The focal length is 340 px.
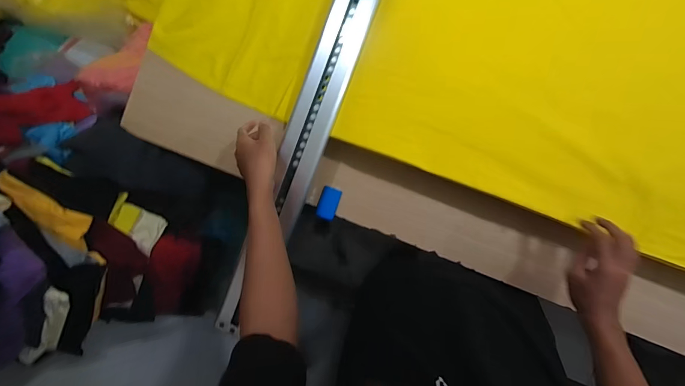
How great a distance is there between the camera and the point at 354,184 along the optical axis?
74.7 cm

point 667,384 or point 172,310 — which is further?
point 667,384

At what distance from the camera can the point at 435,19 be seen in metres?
0.628

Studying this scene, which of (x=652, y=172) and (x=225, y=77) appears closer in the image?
(x=652, y=172)

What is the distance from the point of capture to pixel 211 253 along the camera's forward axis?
97.6 centimetres

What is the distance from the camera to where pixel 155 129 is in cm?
78.7

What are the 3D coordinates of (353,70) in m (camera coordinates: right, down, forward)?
(0.022, -0.238, 0.667)

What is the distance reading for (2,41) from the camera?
1.160 metres

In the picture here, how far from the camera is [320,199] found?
74.3 centimetres

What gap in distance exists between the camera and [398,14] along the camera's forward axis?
2.102 ft

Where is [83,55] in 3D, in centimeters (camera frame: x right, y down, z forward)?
(-88.2, -47.0, 116.7)

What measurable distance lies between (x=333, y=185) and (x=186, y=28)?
48.5 cm

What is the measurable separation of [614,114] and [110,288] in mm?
1102

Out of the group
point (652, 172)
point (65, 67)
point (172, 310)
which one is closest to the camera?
point (652, 172)

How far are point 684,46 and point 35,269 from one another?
1193mm

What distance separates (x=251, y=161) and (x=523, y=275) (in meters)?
0.582

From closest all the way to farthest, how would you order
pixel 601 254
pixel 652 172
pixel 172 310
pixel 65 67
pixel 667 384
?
1. pixel 601 254
2. pixel 652 172
3. pixel 172 310
4. pixel 65 67
5. pixel 667 384

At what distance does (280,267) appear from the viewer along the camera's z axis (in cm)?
52.0

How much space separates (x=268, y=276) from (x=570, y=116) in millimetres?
597

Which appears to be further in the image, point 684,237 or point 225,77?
point 225,77

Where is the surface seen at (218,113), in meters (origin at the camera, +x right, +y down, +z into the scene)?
(-0.280, -0.179, 0.773)

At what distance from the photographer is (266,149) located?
1.969 ft

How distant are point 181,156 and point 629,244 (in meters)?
0.900
